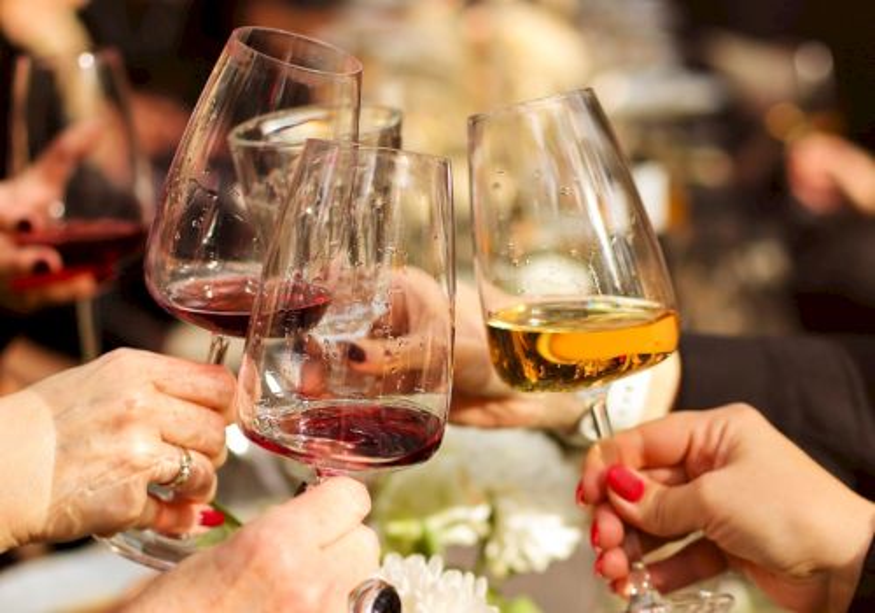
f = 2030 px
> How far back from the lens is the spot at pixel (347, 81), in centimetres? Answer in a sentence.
Measured from the camera, the spot at pixel (347, 81) is 87.9 centimetres away.
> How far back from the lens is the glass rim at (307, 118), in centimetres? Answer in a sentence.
Measured from the camera, the glass rim at (307, 118) is 89.4 centimetres away.
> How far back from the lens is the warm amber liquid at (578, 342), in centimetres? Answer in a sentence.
Measured from the camera, the warm amber liquid at (578, 342) is 86.1 centimetres away.
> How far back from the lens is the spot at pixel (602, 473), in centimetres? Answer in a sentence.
Measured from the camera, the spot at pixel (602, 473) is 93.8 centimetres away.
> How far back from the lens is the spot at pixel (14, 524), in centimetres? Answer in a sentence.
Measured from the camera, the spot at pixel (14, 524) is 84.8 centimetres away.
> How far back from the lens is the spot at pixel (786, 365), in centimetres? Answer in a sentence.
Measured from the camera, the spot at pixel (786, 365) is 106.3 centimetres away.
